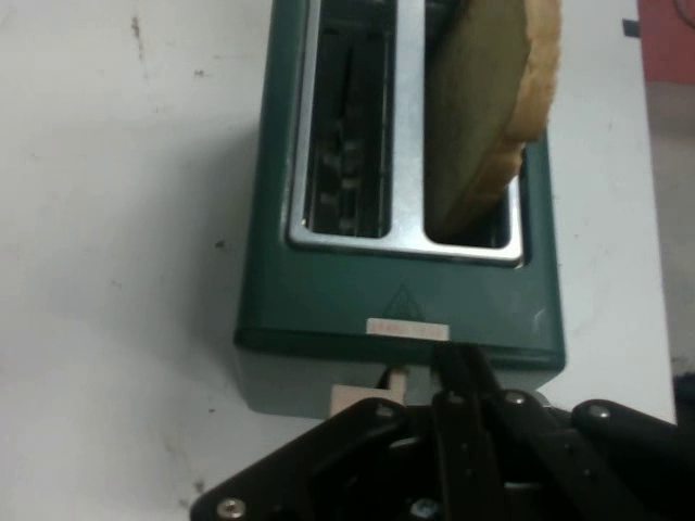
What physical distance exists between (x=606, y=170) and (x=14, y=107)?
0.416m

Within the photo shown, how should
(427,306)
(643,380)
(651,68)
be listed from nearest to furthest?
(427,306) < (643,380) < (651,68)

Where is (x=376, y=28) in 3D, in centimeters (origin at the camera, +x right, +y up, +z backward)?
(1.4, 11.6, -33.0)

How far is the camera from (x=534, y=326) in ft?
0.812

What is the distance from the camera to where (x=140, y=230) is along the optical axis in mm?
426

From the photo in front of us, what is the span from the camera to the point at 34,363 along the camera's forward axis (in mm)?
387

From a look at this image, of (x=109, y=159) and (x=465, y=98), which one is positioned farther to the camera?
(x=109, y=159)

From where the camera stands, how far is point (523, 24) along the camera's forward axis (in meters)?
0.240

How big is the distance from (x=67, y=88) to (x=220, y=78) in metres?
0.105

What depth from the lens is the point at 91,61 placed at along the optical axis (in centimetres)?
47.2

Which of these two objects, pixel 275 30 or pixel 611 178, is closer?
pixel 275 30

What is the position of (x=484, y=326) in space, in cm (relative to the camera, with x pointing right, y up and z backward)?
(5.1, -2.5, -24.5)

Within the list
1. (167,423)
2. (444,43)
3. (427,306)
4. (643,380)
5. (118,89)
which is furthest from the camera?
(118,89)

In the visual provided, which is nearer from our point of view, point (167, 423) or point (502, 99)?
point (502, 99)

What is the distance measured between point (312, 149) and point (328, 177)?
86 mm

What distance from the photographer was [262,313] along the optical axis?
242 mm

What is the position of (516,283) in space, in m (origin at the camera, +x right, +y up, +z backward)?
(0.065, -0.009, -0.253)

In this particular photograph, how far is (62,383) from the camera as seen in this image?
1.261 ft

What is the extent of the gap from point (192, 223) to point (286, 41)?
0.568 feet

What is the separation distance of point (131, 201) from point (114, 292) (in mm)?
64

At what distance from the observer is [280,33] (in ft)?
0.970

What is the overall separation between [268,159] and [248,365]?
0.276ft

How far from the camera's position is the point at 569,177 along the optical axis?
473 millimetres
